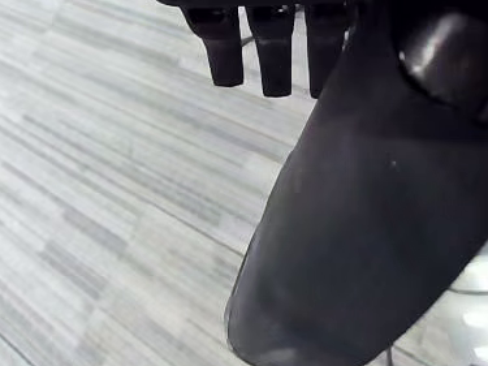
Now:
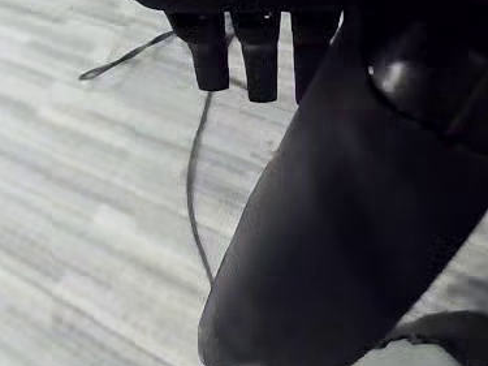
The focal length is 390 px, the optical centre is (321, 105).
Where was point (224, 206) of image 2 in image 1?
hidden
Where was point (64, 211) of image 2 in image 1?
[216, 159]
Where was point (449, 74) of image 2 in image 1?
on the gripper
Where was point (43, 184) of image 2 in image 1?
[193, 133]
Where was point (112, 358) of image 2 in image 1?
hidden
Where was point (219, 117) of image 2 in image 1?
hidden
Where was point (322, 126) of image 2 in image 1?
on the gripper
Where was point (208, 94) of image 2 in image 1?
hidden
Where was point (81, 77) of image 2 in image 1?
hidden
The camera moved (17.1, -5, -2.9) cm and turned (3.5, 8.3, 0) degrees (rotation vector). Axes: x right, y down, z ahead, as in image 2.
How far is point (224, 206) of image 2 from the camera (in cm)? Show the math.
Match in image 1: hidden, so can't triangulate
Estimated depth: about 65.8 cm
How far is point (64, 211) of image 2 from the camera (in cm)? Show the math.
Match in image 1: (216, 159)
Lens distortion: small
Without the rotation = (216, 159) rotated by (-3.5, -8.3, 0) degrees = (151, 187)
Disparity in x = 151 - 64 = 87 px
Pixels from centre = 151 - 321 = -170 px
Depth = (focal length * move right - pixels from centre * move ahead) / disparity = (390 * 17.1 - (-170) * (-2.9)) / 87 = (6669 - 493) / 87 = 6176 / 87 = 71.0 cm
